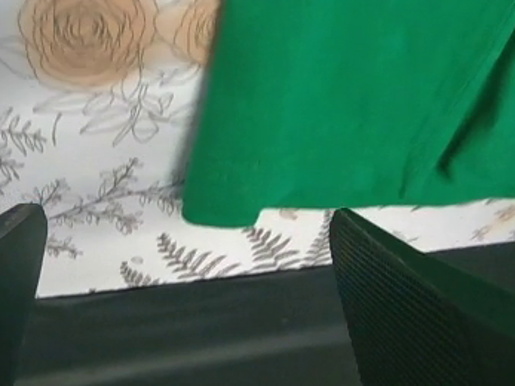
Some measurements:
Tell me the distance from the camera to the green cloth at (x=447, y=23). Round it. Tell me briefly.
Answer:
About 20 cm.
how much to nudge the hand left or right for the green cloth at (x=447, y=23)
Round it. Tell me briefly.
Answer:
Roughly 9 cm right for the green cloth at (x=447, y=23).
